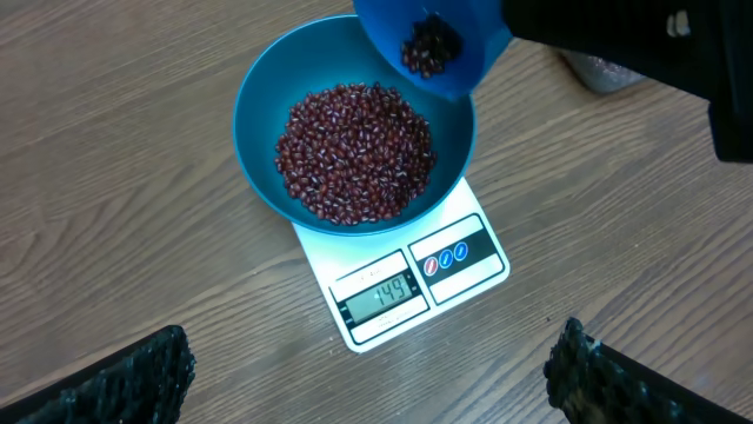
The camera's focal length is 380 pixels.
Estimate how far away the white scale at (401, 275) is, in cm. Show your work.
Physical span: about 15.3 cm
Edge pixels: (322, 291), (484, 215)
Apparent span = sqrt((484 - 322)^2 + (291 - 215)^2) = 179 px
Distance = focal length * physical span / apparent span = 380 * 15.3 / 179 = 32.5 cm
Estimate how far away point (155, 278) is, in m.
0.334
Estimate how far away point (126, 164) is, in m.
0.363
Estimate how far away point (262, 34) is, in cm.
40.4
